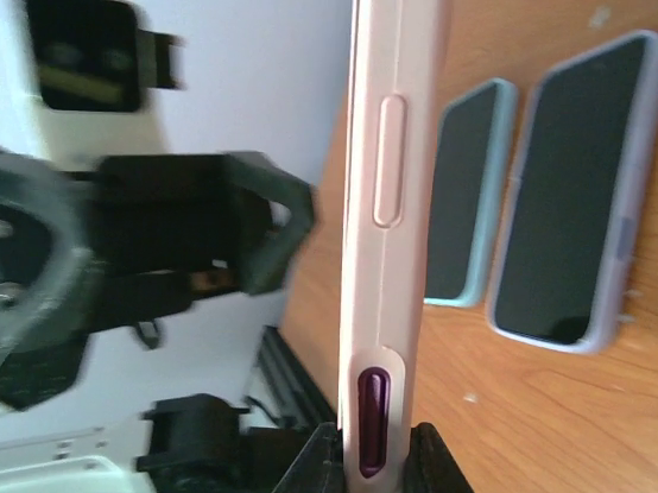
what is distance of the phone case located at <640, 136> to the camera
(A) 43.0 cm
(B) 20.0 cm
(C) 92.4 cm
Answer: (B) 20.0 cm
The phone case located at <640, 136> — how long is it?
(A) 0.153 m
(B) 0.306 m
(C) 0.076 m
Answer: (A) 0.153 m
